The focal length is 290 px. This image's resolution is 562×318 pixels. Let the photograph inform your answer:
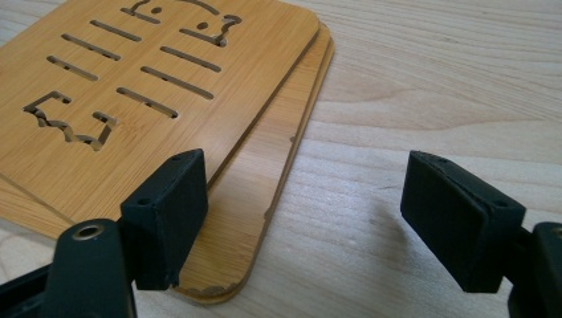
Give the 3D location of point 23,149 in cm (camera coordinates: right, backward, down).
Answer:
(-10.9, -12.2, -0.4)

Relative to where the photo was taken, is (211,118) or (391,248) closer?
(391,248)

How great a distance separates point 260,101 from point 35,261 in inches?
4.17

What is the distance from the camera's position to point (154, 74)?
0.141 metres

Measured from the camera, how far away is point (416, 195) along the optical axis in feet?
0.278

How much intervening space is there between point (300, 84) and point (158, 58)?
0.239ft

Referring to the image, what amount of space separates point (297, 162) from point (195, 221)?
0.176 feet

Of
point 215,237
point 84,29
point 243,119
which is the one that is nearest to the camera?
point 215,237

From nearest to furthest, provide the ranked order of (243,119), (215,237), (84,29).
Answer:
1. (215,237)
2. (243,119)
3. (84,29)

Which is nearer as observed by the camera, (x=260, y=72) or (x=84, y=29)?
(x=260, y=72)

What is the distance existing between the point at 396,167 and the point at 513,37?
108 millimetres

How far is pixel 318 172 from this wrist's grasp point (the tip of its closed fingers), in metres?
0.010

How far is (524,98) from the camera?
133 millimetres

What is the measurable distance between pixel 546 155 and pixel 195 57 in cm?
16.3

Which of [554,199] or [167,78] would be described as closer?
[554,199]

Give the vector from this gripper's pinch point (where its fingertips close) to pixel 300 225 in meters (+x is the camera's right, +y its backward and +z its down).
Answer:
(-0.001, 0.003, 0.019)

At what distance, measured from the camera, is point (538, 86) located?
13.6cm

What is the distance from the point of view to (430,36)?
0.511 feet

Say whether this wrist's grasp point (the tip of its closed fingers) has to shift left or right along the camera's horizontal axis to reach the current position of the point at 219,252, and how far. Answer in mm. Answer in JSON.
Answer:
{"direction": "left", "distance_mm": 30}

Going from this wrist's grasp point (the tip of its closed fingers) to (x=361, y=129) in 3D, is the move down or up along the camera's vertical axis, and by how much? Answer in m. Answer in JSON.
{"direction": "up", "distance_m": 0.020}

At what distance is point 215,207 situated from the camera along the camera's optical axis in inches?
4.24

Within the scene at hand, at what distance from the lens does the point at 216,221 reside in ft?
0.344

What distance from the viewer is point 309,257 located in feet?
0.339

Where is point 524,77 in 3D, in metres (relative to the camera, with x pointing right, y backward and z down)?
(0.119, -0.139, -0.040)

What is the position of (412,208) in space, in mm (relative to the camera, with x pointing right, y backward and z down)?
(40, -87, 15)

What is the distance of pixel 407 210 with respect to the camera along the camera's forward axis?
3.71 inches

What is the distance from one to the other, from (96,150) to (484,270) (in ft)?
0.454
